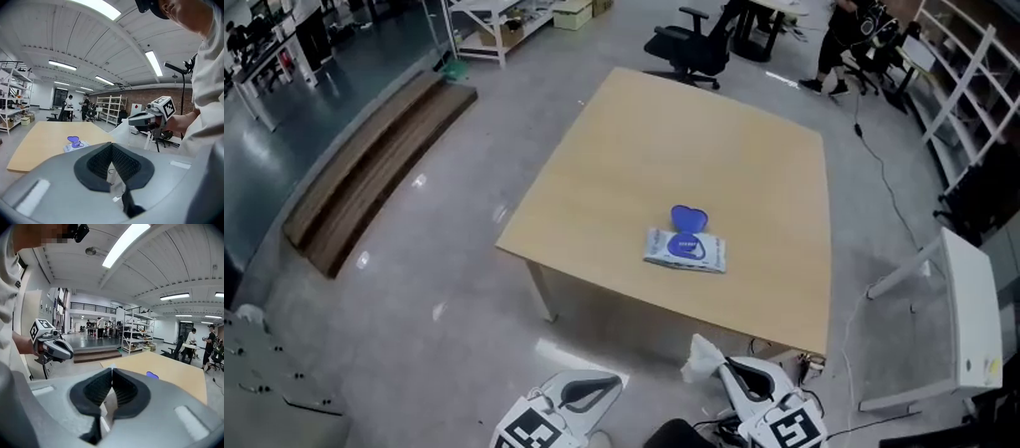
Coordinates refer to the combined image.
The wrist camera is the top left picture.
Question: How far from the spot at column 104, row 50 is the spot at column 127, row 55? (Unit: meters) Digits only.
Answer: 0.78

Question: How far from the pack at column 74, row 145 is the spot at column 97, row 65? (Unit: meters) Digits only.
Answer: 3.27

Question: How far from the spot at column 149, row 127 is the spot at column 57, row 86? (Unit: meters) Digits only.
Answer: 7.62

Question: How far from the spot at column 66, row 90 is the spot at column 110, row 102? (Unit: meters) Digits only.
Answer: 4.51

